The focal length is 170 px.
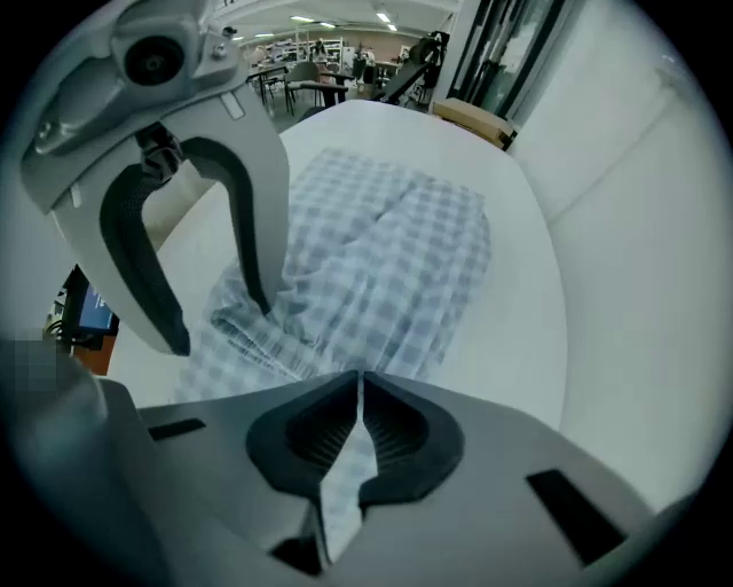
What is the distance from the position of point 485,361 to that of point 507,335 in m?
0.045

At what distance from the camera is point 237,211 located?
0.210 feet

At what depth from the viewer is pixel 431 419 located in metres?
0.052

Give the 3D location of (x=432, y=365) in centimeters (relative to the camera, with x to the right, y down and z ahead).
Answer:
(5.8, 6.3, 13.2)

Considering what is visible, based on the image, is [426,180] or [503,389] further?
[426,180]

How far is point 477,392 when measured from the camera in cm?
12.6

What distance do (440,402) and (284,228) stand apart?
110 millimetres

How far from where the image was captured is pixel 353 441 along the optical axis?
0.103m

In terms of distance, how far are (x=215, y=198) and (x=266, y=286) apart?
0.710 feet

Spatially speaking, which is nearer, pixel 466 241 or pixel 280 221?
pixel 280 221

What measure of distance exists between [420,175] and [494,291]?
0.194 m

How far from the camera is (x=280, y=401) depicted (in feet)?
0.200

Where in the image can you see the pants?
(389, 253)

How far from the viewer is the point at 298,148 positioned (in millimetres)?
239

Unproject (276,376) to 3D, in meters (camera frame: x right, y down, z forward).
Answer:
(-0.069, 0.071, 0.123)

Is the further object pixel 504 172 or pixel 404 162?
pixel 504 172

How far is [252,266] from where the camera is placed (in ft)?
0.253

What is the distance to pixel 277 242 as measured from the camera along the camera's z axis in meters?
0.081
